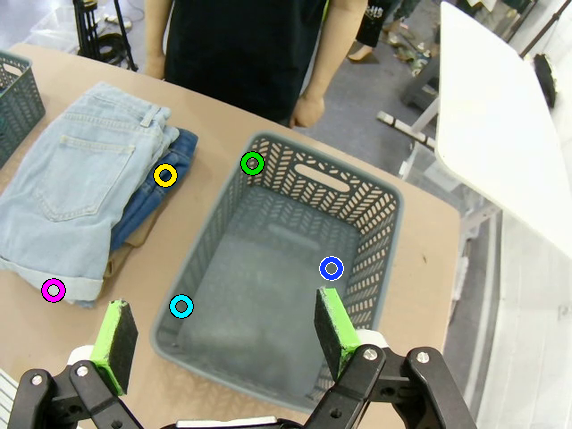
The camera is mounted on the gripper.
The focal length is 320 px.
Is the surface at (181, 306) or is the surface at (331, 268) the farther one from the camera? The surface at (331, 268).
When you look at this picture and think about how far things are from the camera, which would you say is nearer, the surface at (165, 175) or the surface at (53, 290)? The surface at (53, 290).
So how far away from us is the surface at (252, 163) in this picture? About 452 mm.
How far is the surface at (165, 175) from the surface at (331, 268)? About 285 mm.
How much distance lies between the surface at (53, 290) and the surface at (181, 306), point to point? About 162 mm.
